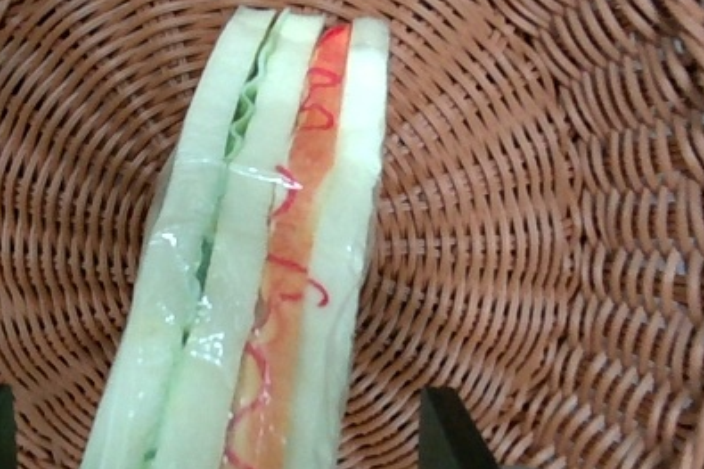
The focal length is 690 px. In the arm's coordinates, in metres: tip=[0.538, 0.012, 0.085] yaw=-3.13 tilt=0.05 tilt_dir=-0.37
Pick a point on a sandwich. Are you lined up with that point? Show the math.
Sandwich: at (253, 309)
Spot straight below the gripper: (222, 396)
Gap right in the picture ≈ 0.008 m
Gap up in the picture ≈ 0.027 m
Picture right, in the arm's axes = (cos(yaw), sin(yaw)) = (cos(-3.13), sin(-3.13)) = (-1.000, -0.012)
Picture up, in the arm's axes = (-sin(yaw), cos(yaw)) = (0.012, -1.000)
Move = gap right * picture right + gap up * picture up = 0.008 * (-1.000, -0.012) + 0.027 * (0.012, -1.000) = (-0.008, -0.027) m
New position = tip + move = (0.538, 0.012) + (-0.008, -0.027) = (0.530, -0.015) m
Length of the move = sqrt((-0.008)^2 + (-0.027)^2) = 0.028 m
Lined up (within 0.02 m)? 0.028 >= 0.02, so no
